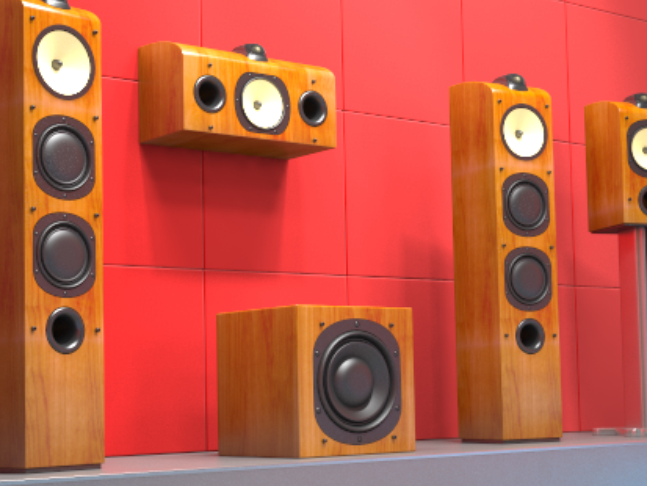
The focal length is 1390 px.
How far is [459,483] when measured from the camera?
3.29 meters

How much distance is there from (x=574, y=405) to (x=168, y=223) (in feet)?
5.49

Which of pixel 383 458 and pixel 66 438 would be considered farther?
pixel 383 458

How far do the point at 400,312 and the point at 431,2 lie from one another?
139 centimetres

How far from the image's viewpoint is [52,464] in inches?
115

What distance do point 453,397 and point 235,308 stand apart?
2.81 feet

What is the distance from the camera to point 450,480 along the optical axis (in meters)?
3.27

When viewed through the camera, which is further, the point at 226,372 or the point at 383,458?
the point at 226,372

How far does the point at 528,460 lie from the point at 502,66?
1.65m

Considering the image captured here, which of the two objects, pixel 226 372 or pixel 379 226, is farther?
pixel 379 226

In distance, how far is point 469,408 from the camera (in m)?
3.93

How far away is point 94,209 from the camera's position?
10.1 ft

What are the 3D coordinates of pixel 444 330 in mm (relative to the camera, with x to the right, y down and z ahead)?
(381, 275, 4366)

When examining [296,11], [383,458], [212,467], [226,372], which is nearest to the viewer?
[212,467]

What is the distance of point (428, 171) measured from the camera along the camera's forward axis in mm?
4392

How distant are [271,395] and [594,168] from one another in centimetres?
153

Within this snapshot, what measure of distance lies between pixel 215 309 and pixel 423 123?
100 centimetres

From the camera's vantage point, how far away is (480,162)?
12.9ft

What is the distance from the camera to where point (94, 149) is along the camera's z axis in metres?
3.08

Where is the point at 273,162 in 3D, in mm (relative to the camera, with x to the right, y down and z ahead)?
(-143, -232, 4030)

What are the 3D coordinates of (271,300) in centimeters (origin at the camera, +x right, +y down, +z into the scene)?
(-15, 16, 398)

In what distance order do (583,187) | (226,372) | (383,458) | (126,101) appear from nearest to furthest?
(383,458), (226,372), (126,101), (583,187)

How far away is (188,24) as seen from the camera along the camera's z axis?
3903mm
